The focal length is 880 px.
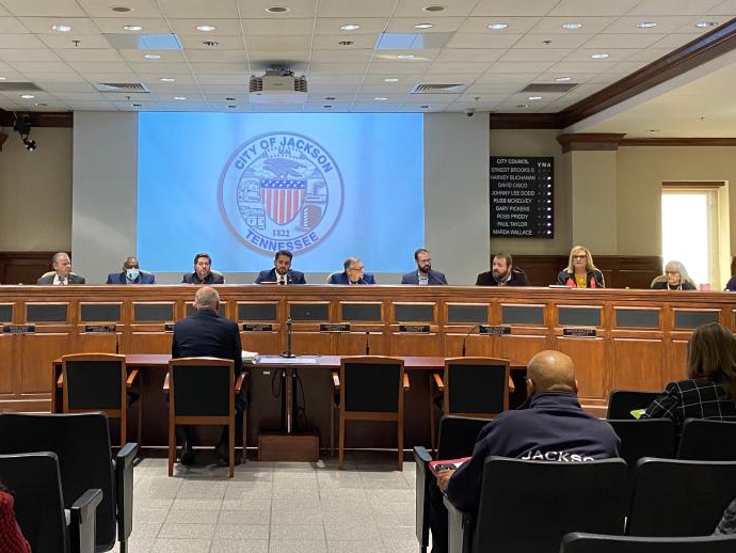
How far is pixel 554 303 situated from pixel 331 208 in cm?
438

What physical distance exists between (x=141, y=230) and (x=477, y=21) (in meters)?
6.29

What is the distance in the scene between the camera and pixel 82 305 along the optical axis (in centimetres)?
864

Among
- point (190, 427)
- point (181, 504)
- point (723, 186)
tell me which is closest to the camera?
point (181, 504)

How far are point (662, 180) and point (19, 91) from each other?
32.3ft

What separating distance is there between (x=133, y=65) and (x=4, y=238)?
4916 mm

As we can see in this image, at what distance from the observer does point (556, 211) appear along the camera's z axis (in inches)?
550

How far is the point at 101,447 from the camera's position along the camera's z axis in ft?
12.4

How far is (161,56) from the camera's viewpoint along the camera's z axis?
9.23 meters

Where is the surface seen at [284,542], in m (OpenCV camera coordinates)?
(-0.45, 1.39, 4.71)

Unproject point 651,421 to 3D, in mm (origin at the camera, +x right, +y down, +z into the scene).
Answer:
(1191, 607, 4005)

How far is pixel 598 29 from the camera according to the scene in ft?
28.2

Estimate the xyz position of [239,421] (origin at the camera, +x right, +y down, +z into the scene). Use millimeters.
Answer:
(-997, 1111, 6840)

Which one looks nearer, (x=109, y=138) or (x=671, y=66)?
(x=671, y=66)

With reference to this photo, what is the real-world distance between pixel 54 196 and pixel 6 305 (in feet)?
16.2

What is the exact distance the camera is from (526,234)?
45.2 ft

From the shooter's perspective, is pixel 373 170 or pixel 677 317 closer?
pixel 677 317

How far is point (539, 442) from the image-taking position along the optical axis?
10.4 feet

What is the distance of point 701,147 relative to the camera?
575 inches

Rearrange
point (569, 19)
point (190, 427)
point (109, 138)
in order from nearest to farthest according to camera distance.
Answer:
point (190, 427) → point (569, 19) → point (109, 138)

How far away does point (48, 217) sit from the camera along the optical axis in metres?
13.1

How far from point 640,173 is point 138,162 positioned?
7847mm
